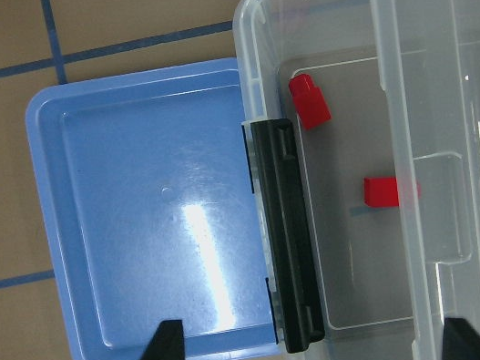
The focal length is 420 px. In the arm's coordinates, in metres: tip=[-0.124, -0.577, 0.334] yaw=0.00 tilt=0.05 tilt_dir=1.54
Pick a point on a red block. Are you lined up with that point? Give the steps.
Red block: pixel (310, 101)
Where the gripper would land: (299, 234)
Gap right in the picture ~ 0.017 m
Gap up in the picture ~ 0.115 m
Picture right, in the arm's axes = (cos(yaw), sin(yaw)) = (cos(0.00), sin(0.00)) = (1.000, 0.000)
Picture up, in the arm's axes = (-sin(yaw), cos(yaw)) = (0.000, 1.000)
Move = gap right * picture right + gap up * picture up = 0.017 * (1.000, 0.000) + 0.115 * (0.000, 1.000) = (0.017, 0.115) m
New position = tip + move = (-0.124, -0.577) + (0.017, 0.115) = (-0.107, -0.462) m
Distance to move = sqrt(0.017**2 + 0.115**2) = 0.116 m
Lined up (within 0.02 m)? 0.116 >= 0.02, so no
